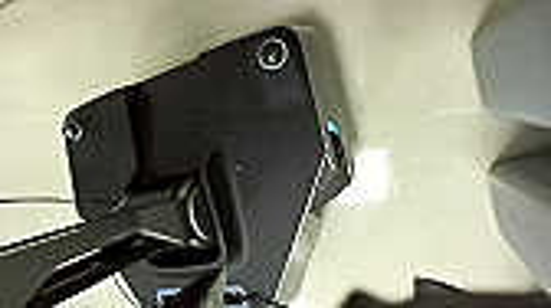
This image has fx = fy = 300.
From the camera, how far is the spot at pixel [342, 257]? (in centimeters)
84.4 centimeters

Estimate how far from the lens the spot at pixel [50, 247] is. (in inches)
11.7 inches

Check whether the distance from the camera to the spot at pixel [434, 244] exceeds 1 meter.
nope

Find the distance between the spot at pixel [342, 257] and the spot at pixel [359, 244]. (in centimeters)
6.3 centimeters

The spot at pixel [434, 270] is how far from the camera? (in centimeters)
77.1 centimeters

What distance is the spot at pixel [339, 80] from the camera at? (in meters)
0.763 meters

